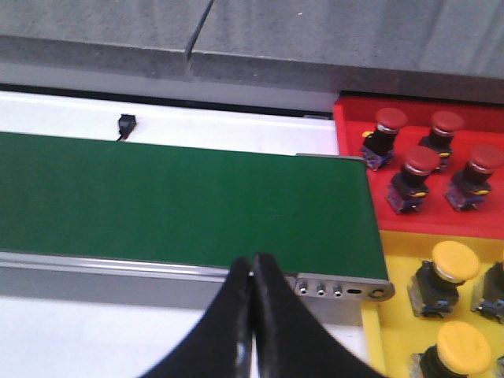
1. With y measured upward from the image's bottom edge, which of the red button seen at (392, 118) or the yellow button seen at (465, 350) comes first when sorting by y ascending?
the yellow button
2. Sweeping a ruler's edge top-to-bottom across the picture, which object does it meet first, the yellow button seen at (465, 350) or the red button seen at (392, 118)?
the red button
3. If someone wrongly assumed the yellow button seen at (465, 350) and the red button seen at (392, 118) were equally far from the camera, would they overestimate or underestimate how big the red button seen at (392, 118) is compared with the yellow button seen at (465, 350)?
underestimate
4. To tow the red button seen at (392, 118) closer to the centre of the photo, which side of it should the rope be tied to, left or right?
left
